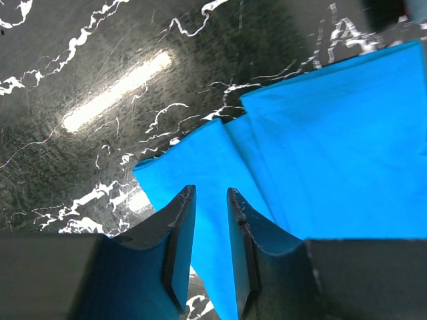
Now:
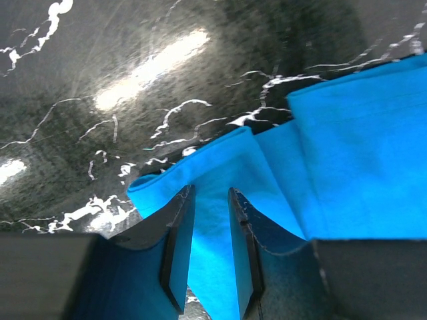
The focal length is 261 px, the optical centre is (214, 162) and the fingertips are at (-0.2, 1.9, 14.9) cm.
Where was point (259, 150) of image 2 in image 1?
[227, 136]
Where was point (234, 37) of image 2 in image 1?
[202, 59]
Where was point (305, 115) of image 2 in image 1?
[253, 110]
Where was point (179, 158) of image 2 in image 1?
[167, 146]
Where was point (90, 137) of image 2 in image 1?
[97, 135]
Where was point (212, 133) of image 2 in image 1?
[190, 126]
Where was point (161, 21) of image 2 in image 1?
[151, 50]
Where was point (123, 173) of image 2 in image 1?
[124, 162]
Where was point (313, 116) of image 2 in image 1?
[259, 111]
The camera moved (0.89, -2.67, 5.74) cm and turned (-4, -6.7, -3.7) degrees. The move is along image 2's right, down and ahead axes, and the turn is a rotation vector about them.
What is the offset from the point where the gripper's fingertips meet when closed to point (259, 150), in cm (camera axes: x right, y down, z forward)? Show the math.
In image 1: (227, 136)
Lens distortion: small
With the camera's turn undone = (227, 136) rotated by (4, 6.7, 3.7) degrees = (260, 119)
Disparity in y = 119 - 150 = -31 px
Pixels from centre = 119 - 162 = -43 px
Depth = (focal length · move down - pixels from centre · move ahead) / disparity = (261 · (-2.67) - (-43) · 5.74) / (-31) = (-696.87 - (-246.82)) / (-31) = -450.05 / (-31) = 14.5 cm
Right of the camera = (x - centre x) · depth / focal length = (259 - 214) · 14.5 / 261 = 2.5 cm
Down from the camera = (y - centre y) · depth / focal length = (150 - 162) · 14.5 / 261 = -0.7 cm
From the fingertips = (right, down, depth) - fingertips = (2.5, -0.7, 14.5) - (-0.2, 1.9, 14.9) = (2.7, -2.6, -0.4) cm
Between the fingers? no
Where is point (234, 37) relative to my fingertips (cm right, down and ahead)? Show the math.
In image 1: (202, 59)
Lens distortion: small
With the camera's turn undone = (202, 59) rotated by (4, 6.7, 3.7) degrees = (240, 37)
Disparity in x = 240 - 234 = 6 px, too small to triangulate
Depth by eye ≈ 12.9 cm
Right of the camera = (x - centre x) · depth / focal length = (234 - 214) · 12.9 / 261 = 1.0 cm
Down from the camera = (y - centre y) · depth / focal length = (37 - 162) · 12.9 / 261 = -6.2 cm
From the fingertips = (right, down, depth) - fingertips = (1.0, -6.2, 12.9) - (-0.2, 1.9, 14.9) = (1.2, -8.1, -2.0) cm
Between the fingers? no
